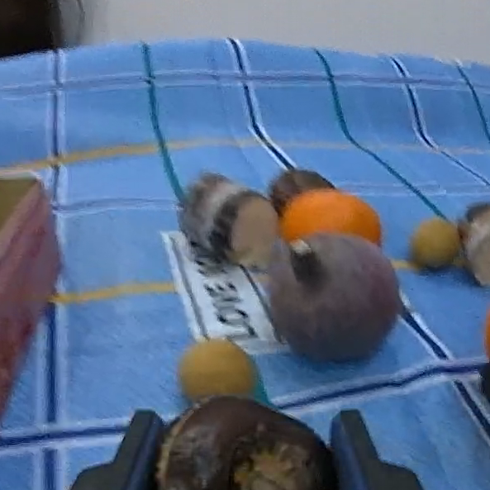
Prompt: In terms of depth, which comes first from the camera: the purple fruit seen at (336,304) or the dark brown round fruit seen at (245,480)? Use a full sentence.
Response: Comparing how far the purple fruit seen at (336,304) and the dark brown round fruit seen at (245,480) are from the camera, the nearer is the dark brown round fruit.

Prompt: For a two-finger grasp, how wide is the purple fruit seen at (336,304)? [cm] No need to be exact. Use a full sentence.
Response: The span of the purple fruit seen at (336,304) from edge to edge is 5 cm.

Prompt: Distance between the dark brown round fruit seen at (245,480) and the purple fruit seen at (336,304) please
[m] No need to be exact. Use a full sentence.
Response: A string stretched from the dark brown round fruit seen at (245,480) to the purple fruit seen at (336,304) would measure 0.09 m.

